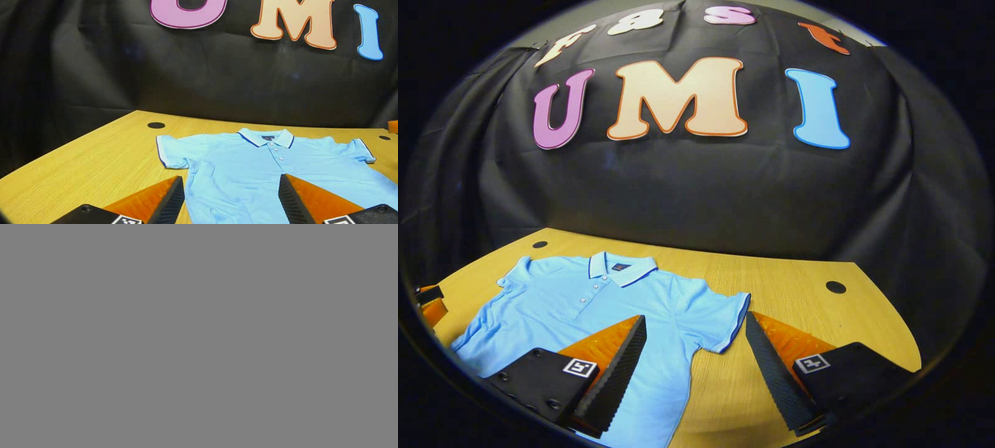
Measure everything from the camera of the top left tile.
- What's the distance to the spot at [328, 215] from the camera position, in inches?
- 3 inches
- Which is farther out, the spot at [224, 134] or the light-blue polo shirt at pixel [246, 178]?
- the spot at [224, 134]
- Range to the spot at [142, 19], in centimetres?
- 58 centimetres
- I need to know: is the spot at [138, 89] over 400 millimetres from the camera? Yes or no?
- yes
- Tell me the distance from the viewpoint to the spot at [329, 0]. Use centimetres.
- 46 centimetres
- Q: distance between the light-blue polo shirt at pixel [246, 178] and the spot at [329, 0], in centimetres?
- 75 centimetres
